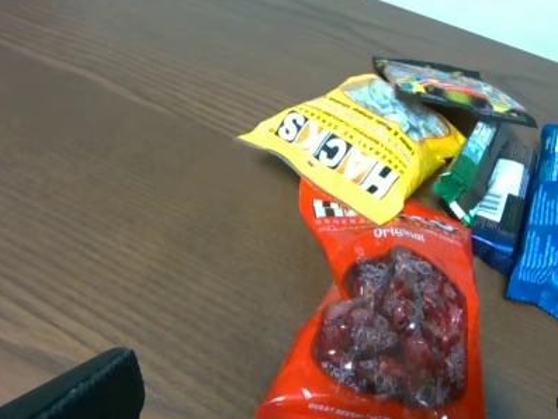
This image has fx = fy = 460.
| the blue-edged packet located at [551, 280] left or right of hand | Right. |
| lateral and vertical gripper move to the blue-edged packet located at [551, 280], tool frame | Right: 4.9 inches / down: 3.4 inches. |
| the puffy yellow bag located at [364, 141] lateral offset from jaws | Right: 0.4 inches. |
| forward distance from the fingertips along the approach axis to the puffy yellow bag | 8.2 inches. |
